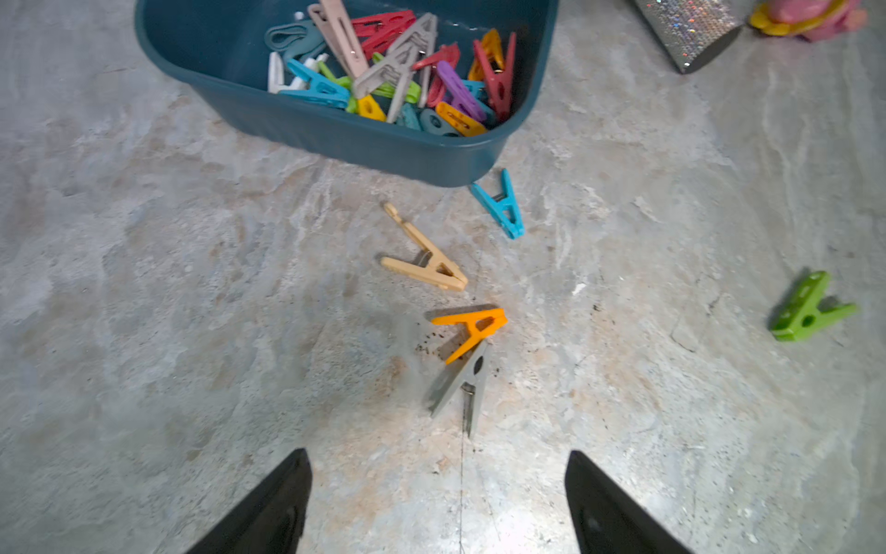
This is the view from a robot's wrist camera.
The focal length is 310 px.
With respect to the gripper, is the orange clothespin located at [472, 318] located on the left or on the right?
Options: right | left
right
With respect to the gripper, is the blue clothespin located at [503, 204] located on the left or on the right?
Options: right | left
right
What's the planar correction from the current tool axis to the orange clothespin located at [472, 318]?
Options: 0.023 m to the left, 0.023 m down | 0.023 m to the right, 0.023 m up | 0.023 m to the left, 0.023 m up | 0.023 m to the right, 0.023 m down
0.023 m to the right, 0.023 m down
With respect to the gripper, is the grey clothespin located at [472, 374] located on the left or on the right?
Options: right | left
right
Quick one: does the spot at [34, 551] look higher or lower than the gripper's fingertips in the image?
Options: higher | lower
lower
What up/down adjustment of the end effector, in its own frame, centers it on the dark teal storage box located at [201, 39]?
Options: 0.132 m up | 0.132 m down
0.132 m up
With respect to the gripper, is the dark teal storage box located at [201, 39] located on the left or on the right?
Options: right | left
left
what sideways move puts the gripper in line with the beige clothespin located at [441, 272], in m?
0.003 m to the right
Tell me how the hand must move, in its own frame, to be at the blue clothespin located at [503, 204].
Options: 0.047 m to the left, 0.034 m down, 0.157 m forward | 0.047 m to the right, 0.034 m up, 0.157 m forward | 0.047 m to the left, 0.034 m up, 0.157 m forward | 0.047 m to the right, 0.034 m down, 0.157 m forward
0.047 m to the right, 0.034 m up, 0.157 m forward
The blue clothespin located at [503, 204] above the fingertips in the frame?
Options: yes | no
yes
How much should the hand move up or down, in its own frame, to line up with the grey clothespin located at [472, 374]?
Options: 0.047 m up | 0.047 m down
0.047 m down
